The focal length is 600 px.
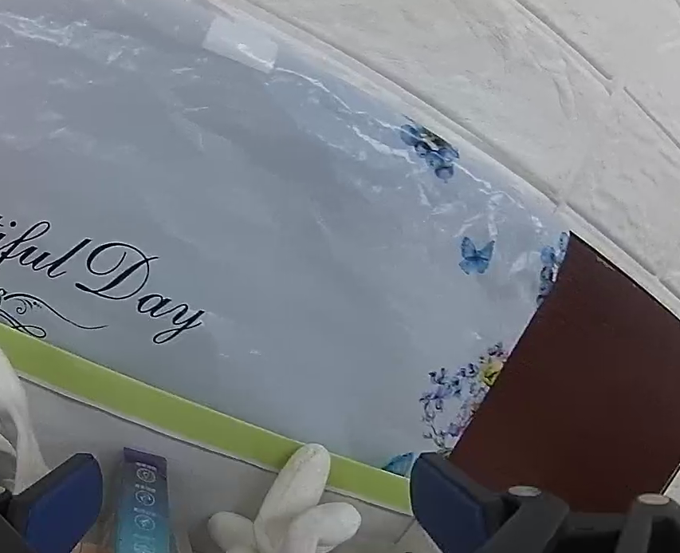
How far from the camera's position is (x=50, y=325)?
9.34 inches

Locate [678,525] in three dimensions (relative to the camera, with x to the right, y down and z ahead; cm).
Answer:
(5.8, 3.9, 8.0)

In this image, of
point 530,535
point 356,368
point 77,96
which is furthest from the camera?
point 356,368

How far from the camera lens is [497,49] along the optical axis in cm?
27.9

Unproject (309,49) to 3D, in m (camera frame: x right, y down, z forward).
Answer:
(-0.011, -0.103, 0.256)

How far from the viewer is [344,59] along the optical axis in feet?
0.860

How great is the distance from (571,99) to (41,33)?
26.2cm

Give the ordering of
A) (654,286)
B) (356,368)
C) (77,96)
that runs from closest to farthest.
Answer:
(77,96) < (356,368) < (654,286)

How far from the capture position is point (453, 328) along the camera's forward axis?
28.9 cm

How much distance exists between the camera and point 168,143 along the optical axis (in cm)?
22.8

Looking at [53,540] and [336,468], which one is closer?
[53,540]

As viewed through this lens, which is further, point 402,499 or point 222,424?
point 402,499

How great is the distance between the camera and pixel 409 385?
0.291 metres

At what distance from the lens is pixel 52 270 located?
9.03 inches

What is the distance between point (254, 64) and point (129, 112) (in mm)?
54

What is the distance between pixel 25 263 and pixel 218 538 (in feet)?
0.529

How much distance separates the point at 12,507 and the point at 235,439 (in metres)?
0.175

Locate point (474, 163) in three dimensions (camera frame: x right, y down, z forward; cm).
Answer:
(6.5, -5.3, 27.4)

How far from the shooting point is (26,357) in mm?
233

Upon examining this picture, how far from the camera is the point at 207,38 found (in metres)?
0.221

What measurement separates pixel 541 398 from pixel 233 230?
0.198 m

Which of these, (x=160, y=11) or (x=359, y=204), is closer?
(x=160, y=11)

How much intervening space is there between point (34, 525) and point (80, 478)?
2.6 centimetres
